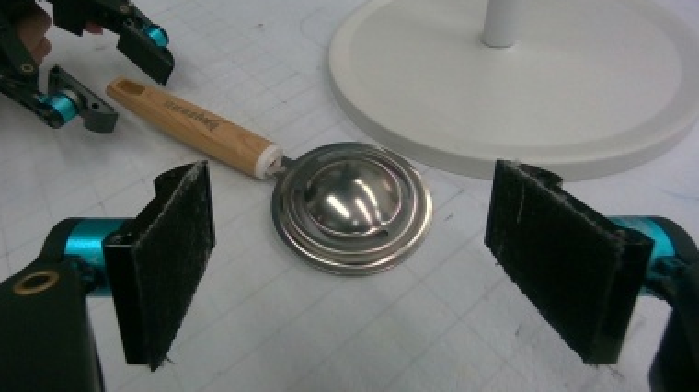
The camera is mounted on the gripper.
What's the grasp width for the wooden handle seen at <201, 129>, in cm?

2.1 cm

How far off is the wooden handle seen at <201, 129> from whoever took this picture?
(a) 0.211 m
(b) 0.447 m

(a) 0.211 m

